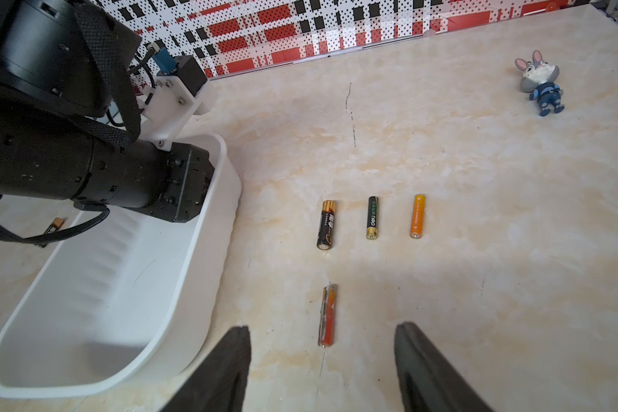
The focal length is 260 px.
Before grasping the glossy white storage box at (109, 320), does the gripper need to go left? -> yes
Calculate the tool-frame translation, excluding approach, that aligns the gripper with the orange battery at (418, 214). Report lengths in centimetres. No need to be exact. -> right: 9 cm; down: 4 cm
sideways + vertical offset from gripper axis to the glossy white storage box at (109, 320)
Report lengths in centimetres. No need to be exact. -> left: 22 cm; down: 14 cm
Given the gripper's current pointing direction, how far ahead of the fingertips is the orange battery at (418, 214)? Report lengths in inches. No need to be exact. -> 6 in
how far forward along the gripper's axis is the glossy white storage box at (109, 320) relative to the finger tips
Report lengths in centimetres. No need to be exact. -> 13 cm
